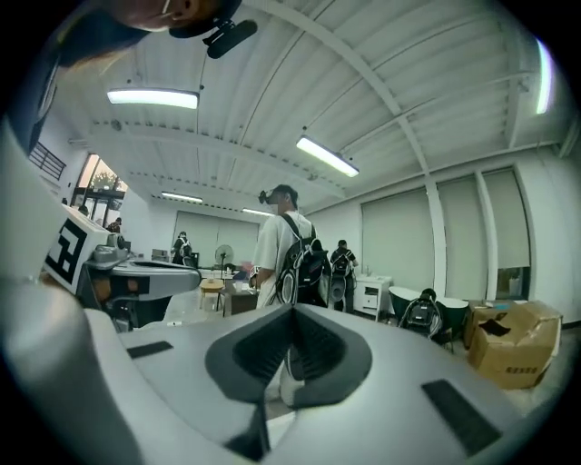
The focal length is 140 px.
Check if the spot at [389, 195] is closer to camera than the spot at [414, 185].
(a) Yes
(b) No
=> b
Camera distance of the spot at [388, 314]?
(a) 7.64 meters
(b) 4.08 meters
(c) 2.18 meters
=> c
Which is at less depth: the spot at [174, 158] or the spot at [274, 259]?
(a) the spot at [274, 259]
(b) the spot at [174, 158]
=> a
